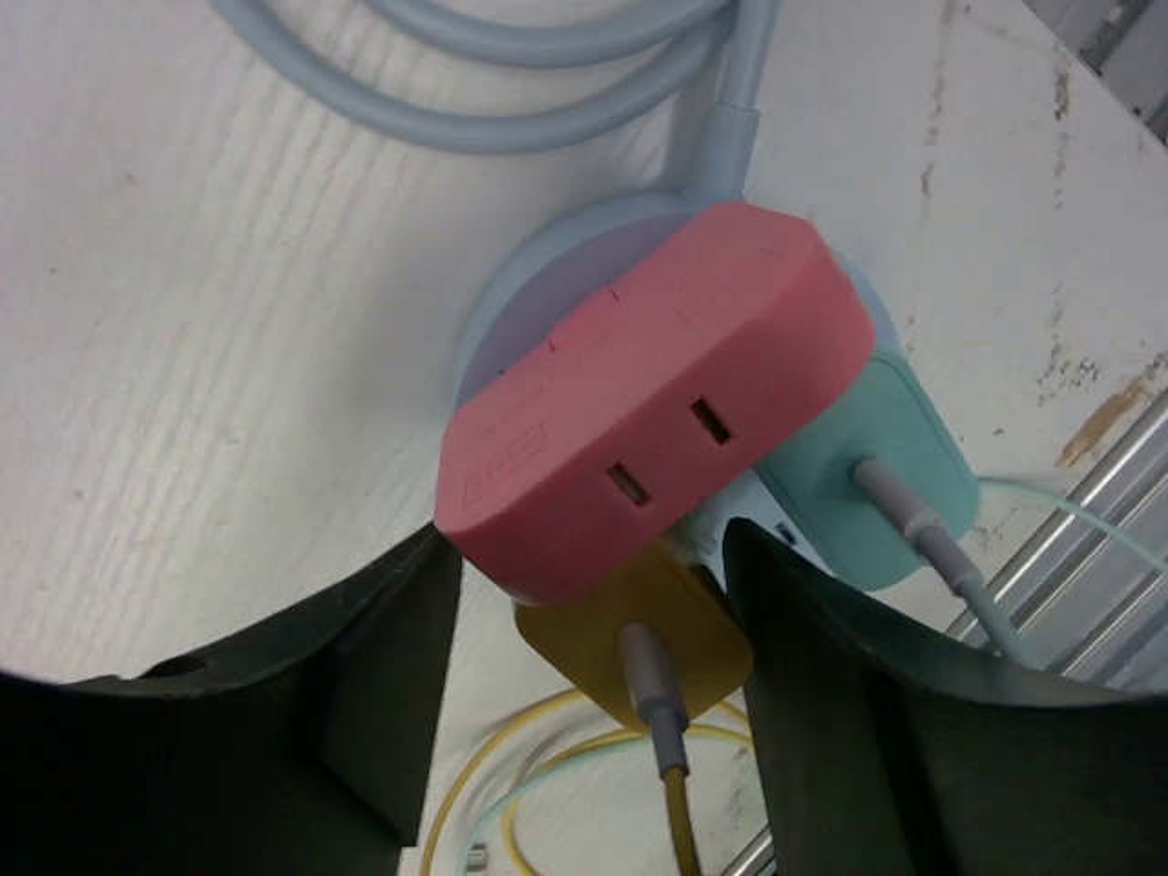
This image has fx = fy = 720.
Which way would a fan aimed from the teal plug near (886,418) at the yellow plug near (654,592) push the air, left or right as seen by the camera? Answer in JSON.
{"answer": "left"}

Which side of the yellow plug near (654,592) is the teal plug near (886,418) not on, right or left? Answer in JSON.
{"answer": "left"}

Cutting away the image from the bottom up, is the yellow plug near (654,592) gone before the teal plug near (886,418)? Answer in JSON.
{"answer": "yes"}

